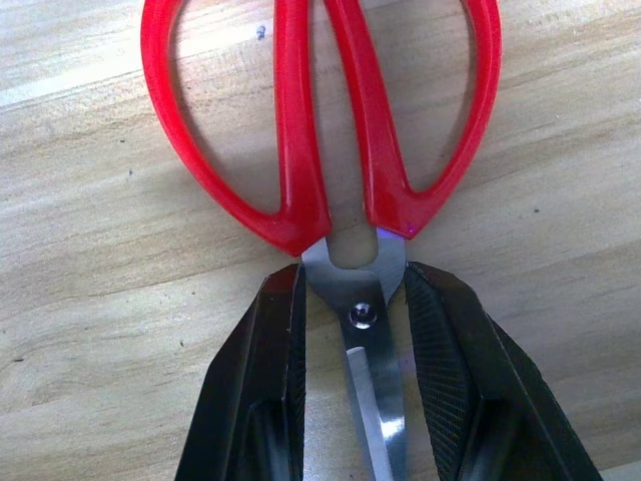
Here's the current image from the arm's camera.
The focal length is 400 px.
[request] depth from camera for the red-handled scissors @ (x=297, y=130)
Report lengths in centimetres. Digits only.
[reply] 9.5
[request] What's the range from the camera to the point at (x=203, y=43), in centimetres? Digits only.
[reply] 9.9
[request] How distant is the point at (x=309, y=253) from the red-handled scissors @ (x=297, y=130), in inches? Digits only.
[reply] 1.2
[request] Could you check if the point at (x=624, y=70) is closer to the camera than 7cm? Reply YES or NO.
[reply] NO
